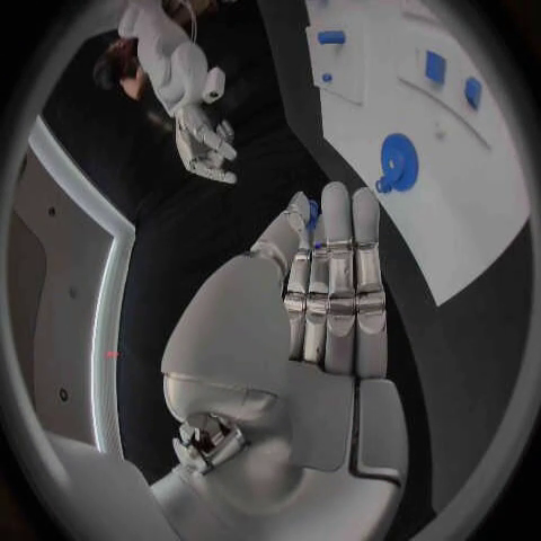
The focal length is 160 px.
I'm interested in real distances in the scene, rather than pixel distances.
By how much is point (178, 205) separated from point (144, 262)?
0.423 metres

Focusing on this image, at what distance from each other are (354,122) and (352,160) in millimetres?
64

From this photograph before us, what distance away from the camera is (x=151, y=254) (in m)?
0.905

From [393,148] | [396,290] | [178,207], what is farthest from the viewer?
[178,207]

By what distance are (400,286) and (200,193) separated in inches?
43.00

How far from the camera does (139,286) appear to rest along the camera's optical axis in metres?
0.854

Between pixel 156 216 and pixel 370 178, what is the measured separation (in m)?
1.419

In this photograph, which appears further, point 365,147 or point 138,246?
point 138,246

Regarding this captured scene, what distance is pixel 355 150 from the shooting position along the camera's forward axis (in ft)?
0.727

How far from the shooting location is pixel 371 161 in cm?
19.5

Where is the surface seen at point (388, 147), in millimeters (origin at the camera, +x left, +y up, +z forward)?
(-142, 123, 135)

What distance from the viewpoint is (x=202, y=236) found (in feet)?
2.589

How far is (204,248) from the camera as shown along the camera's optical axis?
0.759m

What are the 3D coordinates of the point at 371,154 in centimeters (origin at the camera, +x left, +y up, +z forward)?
(-15.4, 14.7, 18.8)

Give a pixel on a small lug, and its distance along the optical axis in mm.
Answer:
(397,163), 130 mm

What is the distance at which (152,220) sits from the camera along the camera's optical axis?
1.033 m

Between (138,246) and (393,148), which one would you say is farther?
(138,246)

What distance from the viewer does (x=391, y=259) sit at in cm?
24.7
